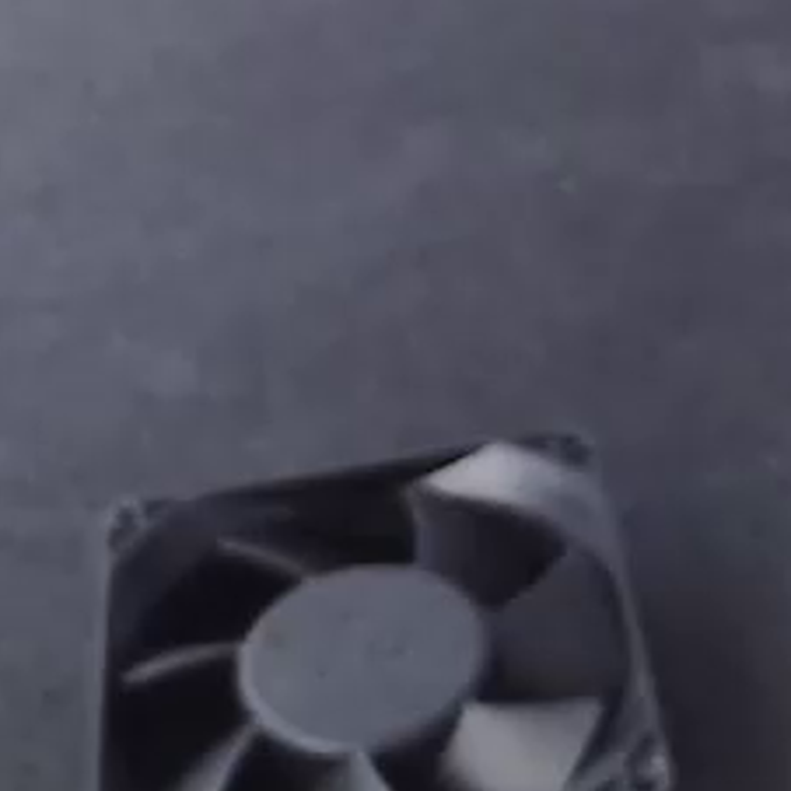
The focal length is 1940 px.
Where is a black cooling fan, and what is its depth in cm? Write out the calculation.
Location: (379, 691)
Edges: (99, 738), (641, 648)
Size in the image = sqrt((641 - 99)^2 + (738 - 648)^2) = 549 px
Physical size: about 9.0 cm
Depth = focal length * physical size / size in the image = 1940 * 9.0 / 549 = 31.8 cm
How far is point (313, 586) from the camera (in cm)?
32.8
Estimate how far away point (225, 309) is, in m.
0.458
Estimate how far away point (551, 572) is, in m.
0.320
